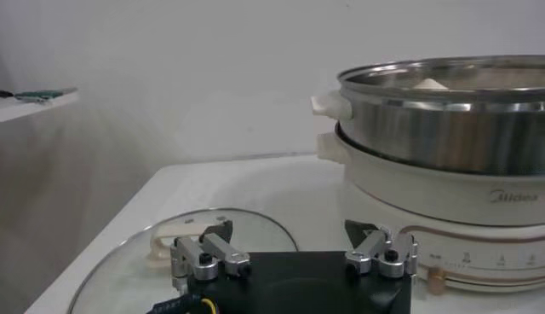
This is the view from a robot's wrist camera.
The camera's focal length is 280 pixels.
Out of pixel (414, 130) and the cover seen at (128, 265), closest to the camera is pixel (414, 130).
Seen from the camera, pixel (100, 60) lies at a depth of 0.62 m.
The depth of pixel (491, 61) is 0.42 m.
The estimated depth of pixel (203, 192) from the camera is 0.57 m.
